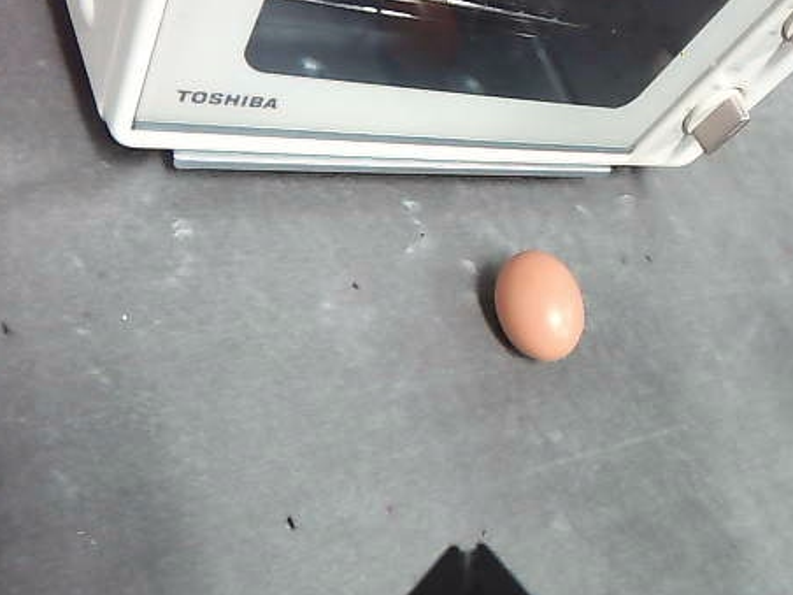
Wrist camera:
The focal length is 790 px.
With the gripper as reference, the egg near 539,304 sits to the right.
In the gripper's forward direction, the gap from the tips to the egg near 539,304 measures 0.28 meters.
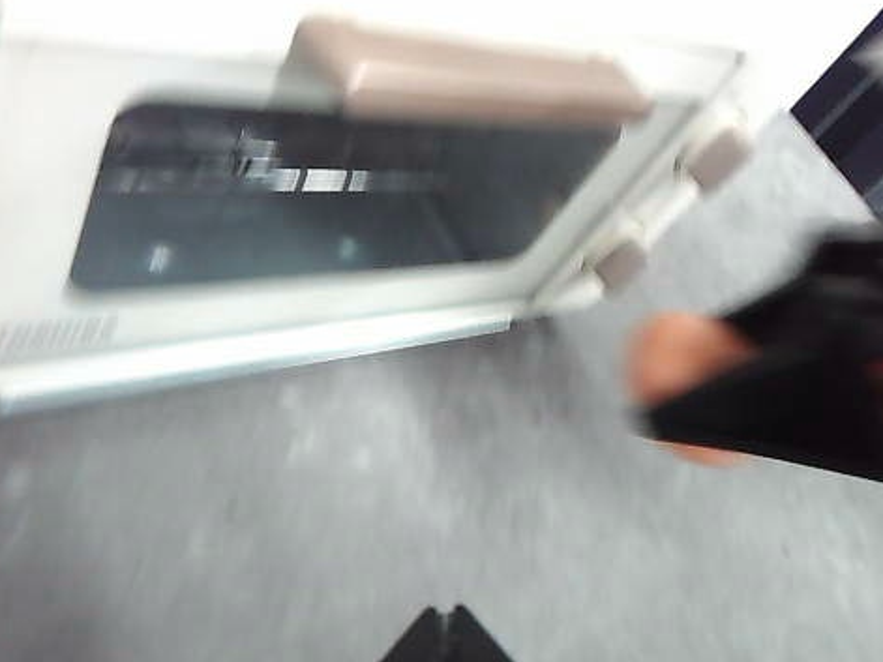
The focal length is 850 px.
With the gripper as reference, the oven near 23,340 sits to the left.
In the gripper's forward direction, the gap from the tips to the oven near 23,340 measures 0.17 meters.
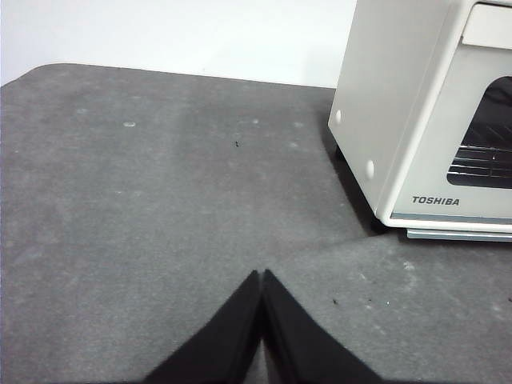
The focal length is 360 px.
With the gripper as reference, the oven near 400,103 sits to the right.
In the gripper's forward direction, the gap from the tips to the oven near 400,103 measures 0.18 meters.
